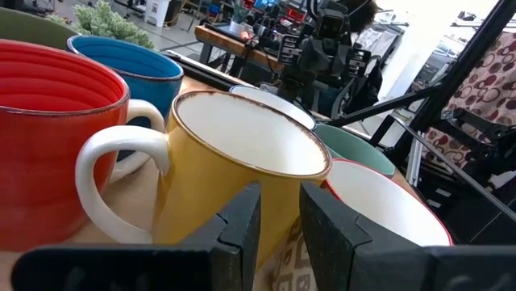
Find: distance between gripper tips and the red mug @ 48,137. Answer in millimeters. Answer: 107
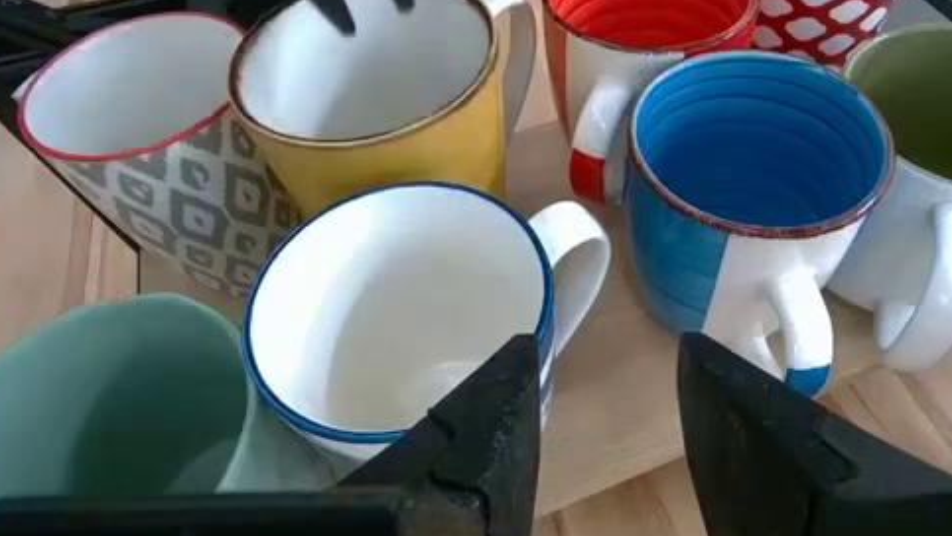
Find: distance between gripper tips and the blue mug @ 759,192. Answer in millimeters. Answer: 176
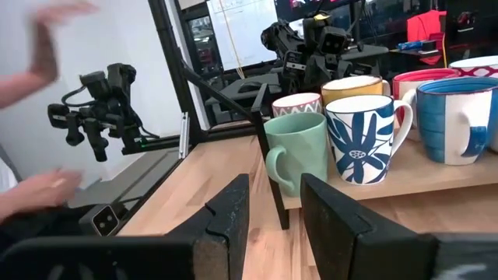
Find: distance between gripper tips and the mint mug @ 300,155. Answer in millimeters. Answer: 210
